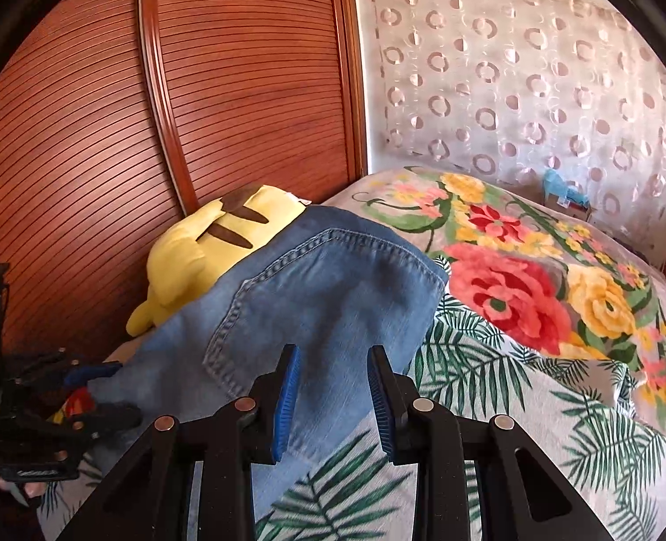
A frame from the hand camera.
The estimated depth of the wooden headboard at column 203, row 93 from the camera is 19.7 in.
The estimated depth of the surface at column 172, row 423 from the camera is 2.5 in.
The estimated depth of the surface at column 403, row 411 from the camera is 3.0 in.
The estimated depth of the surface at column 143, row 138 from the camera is 17.5 in.
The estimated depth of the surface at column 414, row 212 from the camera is 31.6 in.
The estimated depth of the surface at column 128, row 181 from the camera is 17.9 in.
